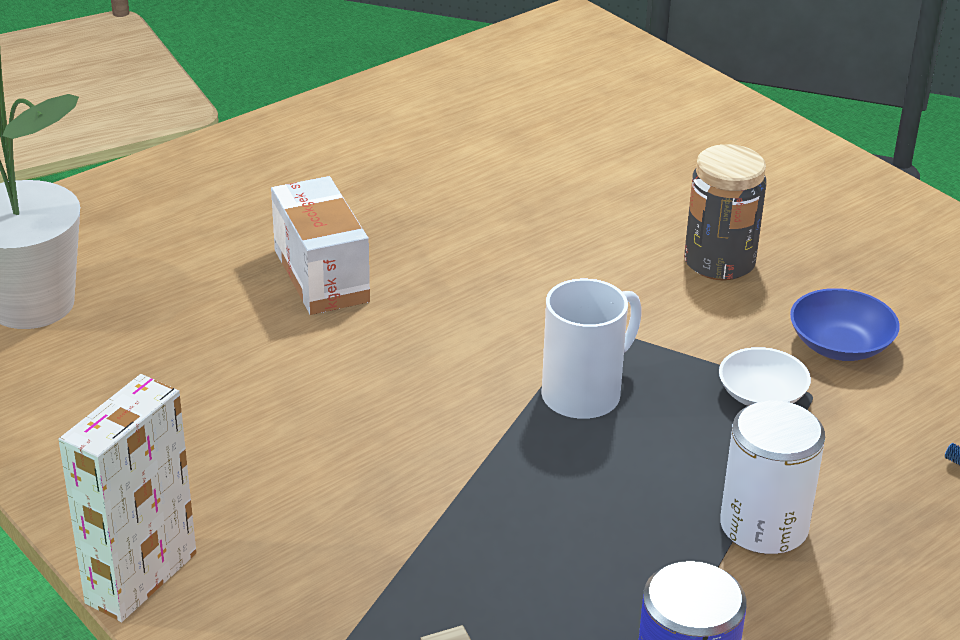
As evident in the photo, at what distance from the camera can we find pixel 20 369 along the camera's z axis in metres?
1.65

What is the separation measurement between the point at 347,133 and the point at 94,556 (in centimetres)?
76.2

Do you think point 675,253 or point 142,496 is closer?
point 142,496

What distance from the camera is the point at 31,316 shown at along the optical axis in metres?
1.69

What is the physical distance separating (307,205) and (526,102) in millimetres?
419

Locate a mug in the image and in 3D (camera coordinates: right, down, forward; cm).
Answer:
(586, 349), at (9.3, 2.6, 155.9)

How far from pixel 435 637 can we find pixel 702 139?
850 millimetres

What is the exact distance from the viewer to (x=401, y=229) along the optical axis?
185.1cm

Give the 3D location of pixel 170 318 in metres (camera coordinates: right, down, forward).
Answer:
(-0.299, -0.001, 1.719)

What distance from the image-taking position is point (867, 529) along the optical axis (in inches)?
59.00

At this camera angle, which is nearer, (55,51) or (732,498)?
(732,498)

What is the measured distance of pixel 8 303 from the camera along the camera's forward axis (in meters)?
1.68

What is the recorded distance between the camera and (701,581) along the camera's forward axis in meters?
1.29

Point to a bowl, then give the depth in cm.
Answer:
(844, 323), 172.5 cm

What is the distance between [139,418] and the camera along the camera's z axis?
1.33m

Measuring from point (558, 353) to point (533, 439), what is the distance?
80mm

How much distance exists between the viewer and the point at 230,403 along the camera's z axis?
1.62m

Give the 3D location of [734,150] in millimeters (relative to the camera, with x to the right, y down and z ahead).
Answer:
(251, -167, 1755)

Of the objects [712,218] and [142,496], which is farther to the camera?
[712,218]
